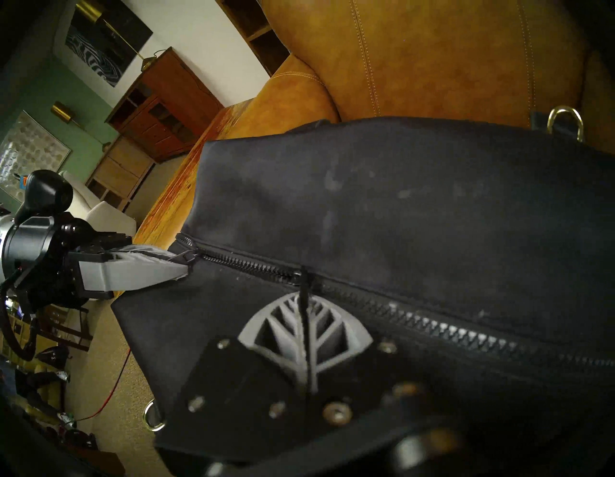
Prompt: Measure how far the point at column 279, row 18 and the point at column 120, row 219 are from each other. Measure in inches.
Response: 94.3

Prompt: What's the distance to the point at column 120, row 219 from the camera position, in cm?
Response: 208.2

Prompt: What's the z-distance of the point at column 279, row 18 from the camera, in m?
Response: 0.474

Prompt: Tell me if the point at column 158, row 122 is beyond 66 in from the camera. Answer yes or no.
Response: Yes.

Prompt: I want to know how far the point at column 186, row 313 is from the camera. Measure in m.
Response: 0.150

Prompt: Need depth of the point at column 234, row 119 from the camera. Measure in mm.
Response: 1152

